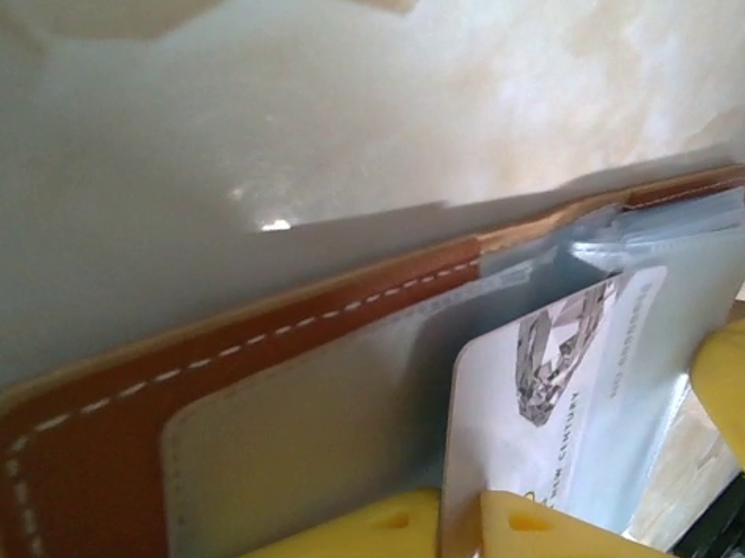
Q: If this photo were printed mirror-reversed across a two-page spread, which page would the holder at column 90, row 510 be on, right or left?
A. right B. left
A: A
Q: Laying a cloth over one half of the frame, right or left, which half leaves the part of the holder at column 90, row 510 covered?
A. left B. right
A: A
